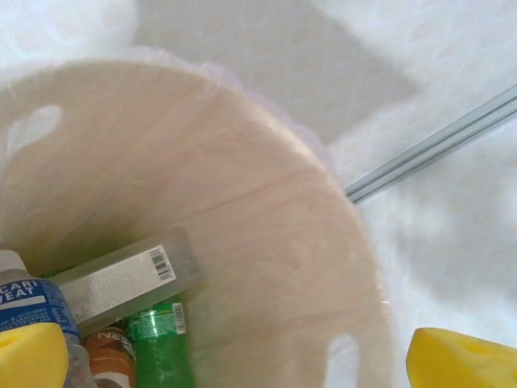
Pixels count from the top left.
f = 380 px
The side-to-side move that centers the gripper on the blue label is 139 millimeters left.
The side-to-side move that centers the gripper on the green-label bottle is 80 millimeters left.
